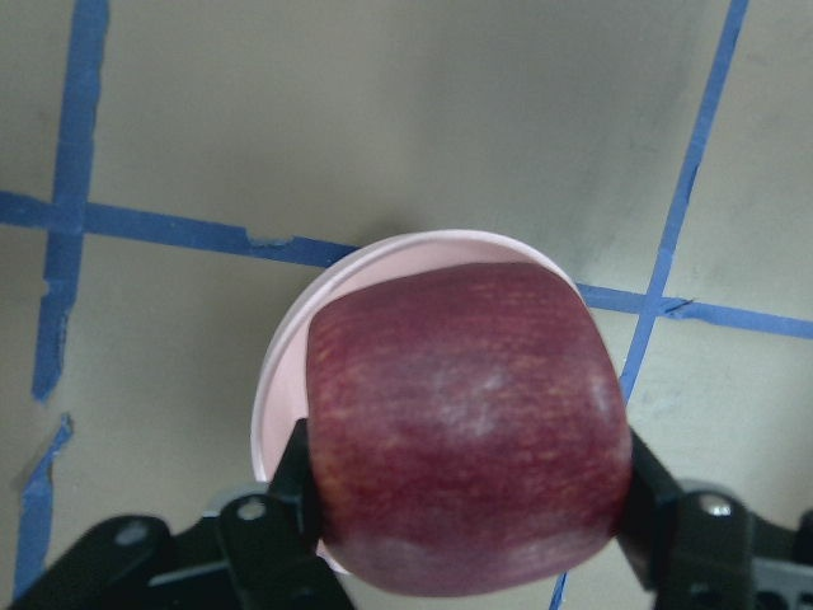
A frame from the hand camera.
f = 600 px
Expressed in the hand's own frame, the displacement to the apple seen at (470, 426) is 0.000 m to the right, 0.021 m up and 0.035 m back.
